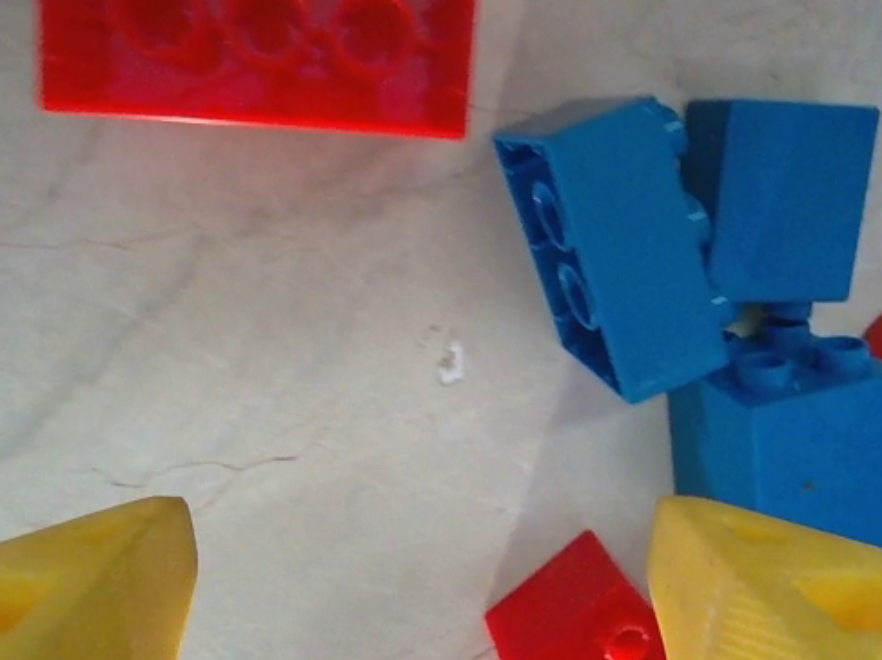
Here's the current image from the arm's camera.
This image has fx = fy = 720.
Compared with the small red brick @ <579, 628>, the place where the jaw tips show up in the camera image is higher.
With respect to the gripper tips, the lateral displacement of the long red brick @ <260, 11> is 0.9 inches left.
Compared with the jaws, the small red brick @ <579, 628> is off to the right.
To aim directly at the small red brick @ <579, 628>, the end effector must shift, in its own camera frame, down.
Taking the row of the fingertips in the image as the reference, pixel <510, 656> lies below it.
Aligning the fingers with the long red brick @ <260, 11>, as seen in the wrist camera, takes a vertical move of 2.4 inches up.
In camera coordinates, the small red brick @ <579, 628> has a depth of 5.5 inches.
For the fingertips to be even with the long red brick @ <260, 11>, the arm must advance 1.7 inches.
